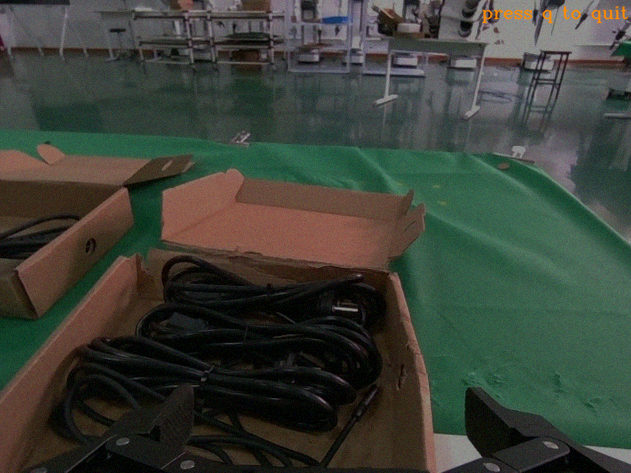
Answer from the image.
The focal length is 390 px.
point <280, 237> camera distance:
431mm
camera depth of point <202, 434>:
252mm
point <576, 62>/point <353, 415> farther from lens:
point <576, 62>
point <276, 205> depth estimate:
517mm
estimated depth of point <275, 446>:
237mm
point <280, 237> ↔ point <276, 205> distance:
97mm
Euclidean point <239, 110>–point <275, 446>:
3385mm
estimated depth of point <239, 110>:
3324mm
